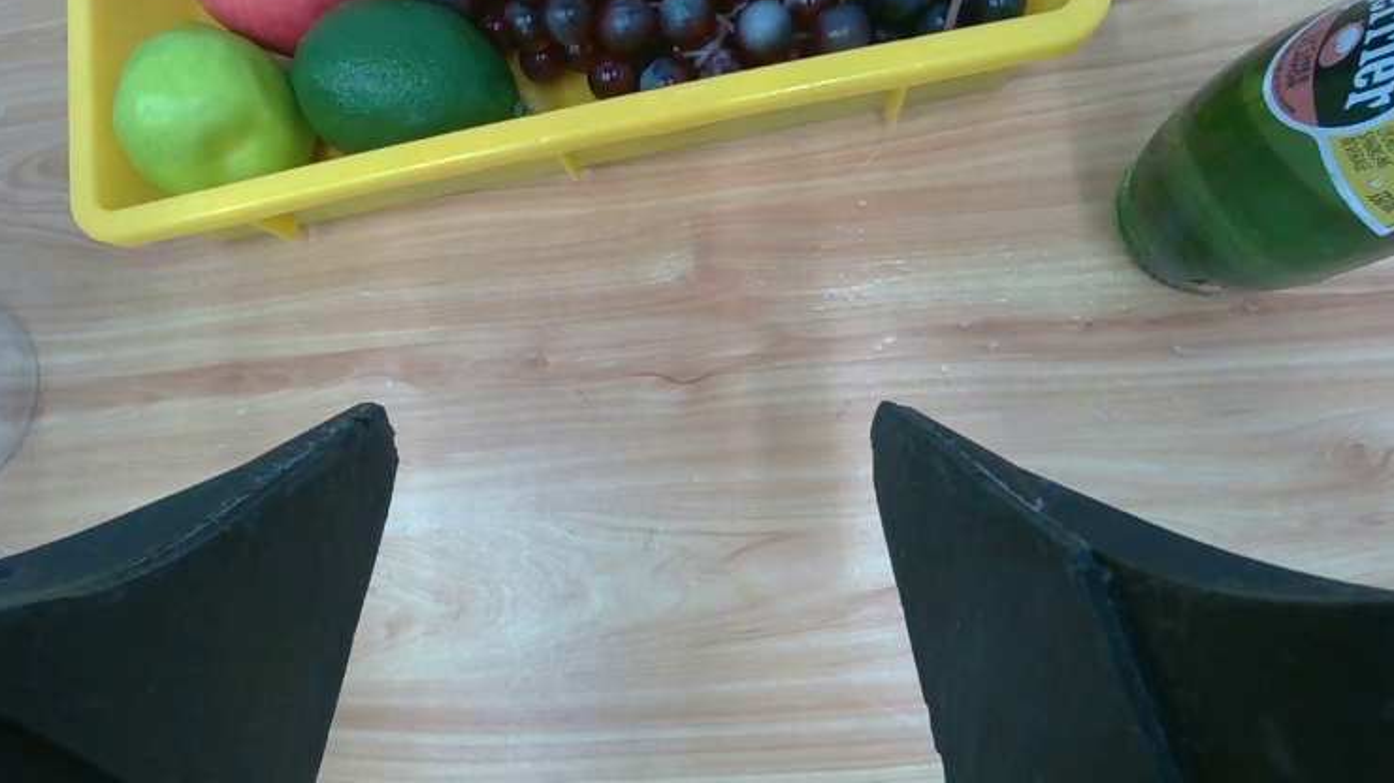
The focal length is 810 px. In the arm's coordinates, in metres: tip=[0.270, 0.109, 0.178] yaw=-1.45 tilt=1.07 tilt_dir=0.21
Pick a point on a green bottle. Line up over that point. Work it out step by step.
Green bottle: pixel (1281, 185)
Where the gripper would land: (695, 451)
Error right in the picture ≈ 0.162 m
Error up in the picture ≈ 0.062 m
Picture right, in the arm's axes = (cos(yaw), sin(yaw)) = (cos(-1.45), sin(-1.45)) = (0.121, -0.993)
Picture up, in the arm's axes = (-sin(yaw), cos(yaw)) = (0.993, 0.121)
Move = error right * picture right + error up * picture up = 0.162 * (0.121, -0.993) + 0.062 * (0.993, 0.121) = (0.081, -0.153) m
New position = tip + move = (0.270, 0.109) + (0.081, -0.153) = (0.351, -0.044) m
Length of the move = sqrt(0.081^2 + (-0.153)^2) = 0.173 m
Lined up before the move (within 0.02 m)? 0.173 >= 0.02, so no
